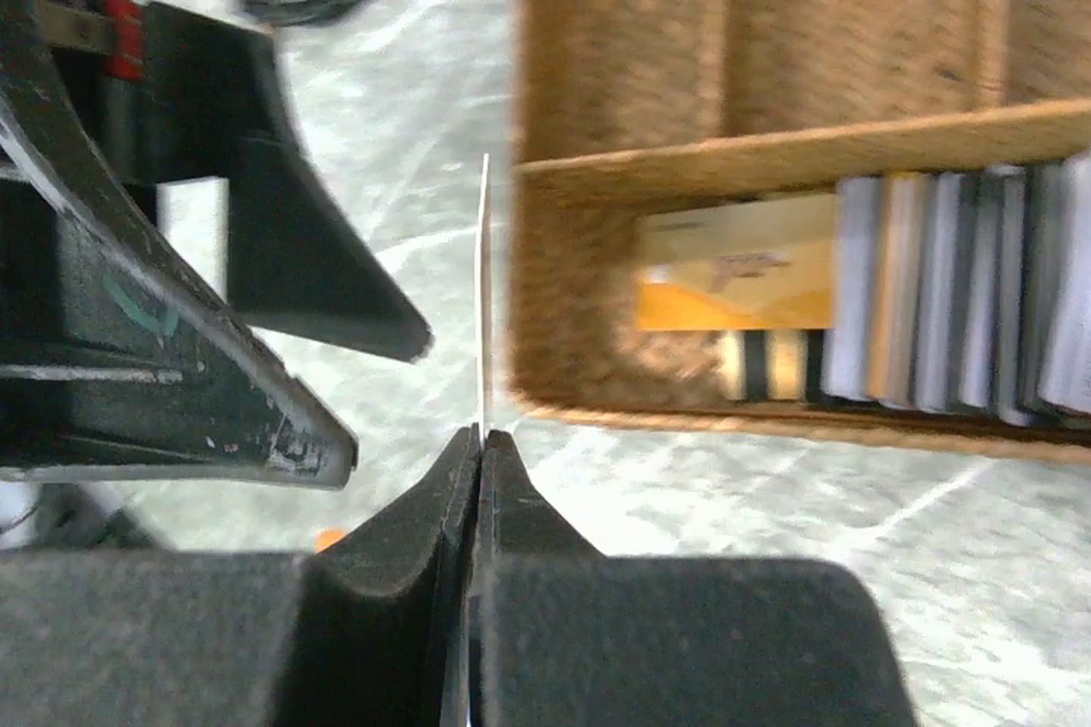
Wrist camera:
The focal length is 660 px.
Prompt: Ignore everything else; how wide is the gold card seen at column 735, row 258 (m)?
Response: about 0.054 meters

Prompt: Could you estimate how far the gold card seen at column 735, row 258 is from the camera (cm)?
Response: about 28.6 centimeters

